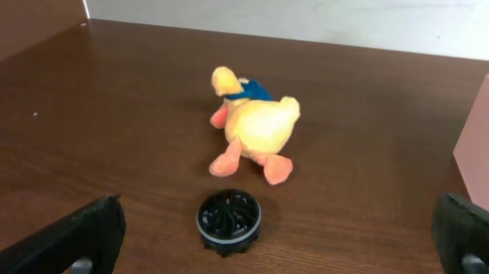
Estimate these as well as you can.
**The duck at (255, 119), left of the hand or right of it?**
Left for the duck at (255, 119).

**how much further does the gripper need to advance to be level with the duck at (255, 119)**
209 millimeters forward.

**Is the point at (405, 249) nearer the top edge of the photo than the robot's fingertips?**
No.

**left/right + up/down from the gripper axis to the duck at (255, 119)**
It's 24 millimeters left and 90 millimeters down in the gripper's frame.

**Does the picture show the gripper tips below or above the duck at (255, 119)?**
The gripper tips appear below the duck at (255, 119) in the picture.

